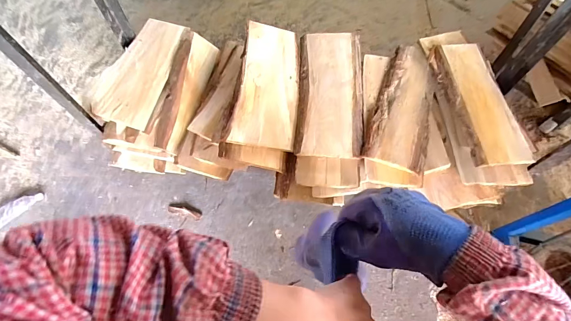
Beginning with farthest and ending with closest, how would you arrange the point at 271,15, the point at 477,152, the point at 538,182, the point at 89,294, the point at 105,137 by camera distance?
the point at 271,15, the point at 538,182, the point at 105,137, the point at 477,152, the point at 89,294

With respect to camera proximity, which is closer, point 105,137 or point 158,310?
point 158,310

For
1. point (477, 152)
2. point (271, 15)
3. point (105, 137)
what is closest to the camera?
point (477, 152)

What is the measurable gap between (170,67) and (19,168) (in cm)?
98.9

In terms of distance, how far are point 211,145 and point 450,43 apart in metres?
0.950

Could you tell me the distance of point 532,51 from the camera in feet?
3.963

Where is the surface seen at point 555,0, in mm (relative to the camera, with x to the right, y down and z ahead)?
(1046, -620, 1282)

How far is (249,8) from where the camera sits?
6.904ft

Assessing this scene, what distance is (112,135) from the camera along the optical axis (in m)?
1.161

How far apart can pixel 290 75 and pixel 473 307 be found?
1065mm

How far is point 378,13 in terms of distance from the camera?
2048mm

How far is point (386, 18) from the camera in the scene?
2041 mm

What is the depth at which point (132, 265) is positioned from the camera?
0.226m

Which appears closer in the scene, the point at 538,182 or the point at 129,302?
the point at 129,302

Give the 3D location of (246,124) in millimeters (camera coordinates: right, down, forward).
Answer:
(-129, -120, 1098)

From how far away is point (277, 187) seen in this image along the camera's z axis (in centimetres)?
110.9

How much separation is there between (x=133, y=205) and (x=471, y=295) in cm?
149.2

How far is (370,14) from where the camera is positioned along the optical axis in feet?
6.762

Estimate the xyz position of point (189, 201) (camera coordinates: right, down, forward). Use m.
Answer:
(-0.429, 0.181, 1.476)

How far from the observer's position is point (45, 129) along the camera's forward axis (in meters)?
1.671

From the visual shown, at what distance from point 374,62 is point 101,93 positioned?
1012 millimetres

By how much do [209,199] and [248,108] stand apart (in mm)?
545

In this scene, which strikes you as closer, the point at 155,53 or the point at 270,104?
the point at 270,104
